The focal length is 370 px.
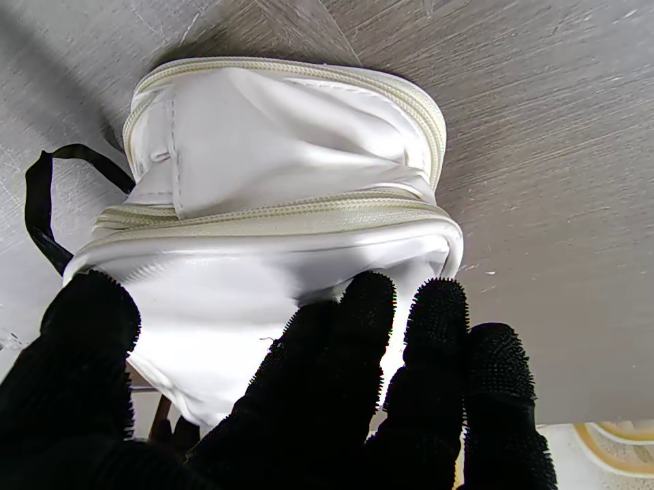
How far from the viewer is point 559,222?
0.21 meters

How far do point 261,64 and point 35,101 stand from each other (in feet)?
0.37

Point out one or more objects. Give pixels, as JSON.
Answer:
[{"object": "black strap", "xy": [37, 204]}]

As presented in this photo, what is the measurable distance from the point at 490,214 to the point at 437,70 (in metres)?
0.09

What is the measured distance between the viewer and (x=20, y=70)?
0.15 meters

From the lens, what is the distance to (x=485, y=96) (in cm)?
15.7

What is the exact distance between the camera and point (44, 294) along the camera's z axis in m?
0.33

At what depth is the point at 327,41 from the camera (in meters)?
0.14

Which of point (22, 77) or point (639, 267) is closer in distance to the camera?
point (22, 77)

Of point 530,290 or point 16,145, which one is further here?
point 530,290

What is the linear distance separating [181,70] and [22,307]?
36.3cm

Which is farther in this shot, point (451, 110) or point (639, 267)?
point (639, 267)

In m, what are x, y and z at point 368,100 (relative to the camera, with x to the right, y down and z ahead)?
(0.016, -0.055, 0.147)

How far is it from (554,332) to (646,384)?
16.0cm

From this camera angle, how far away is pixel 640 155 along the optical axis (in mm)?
174

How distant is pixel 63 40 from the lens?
142mm

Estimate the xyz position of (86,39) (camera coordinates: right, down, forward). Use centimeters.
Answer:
(-9.5, -8.1, 14.2)

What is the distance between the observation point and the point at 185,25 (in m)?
0.14
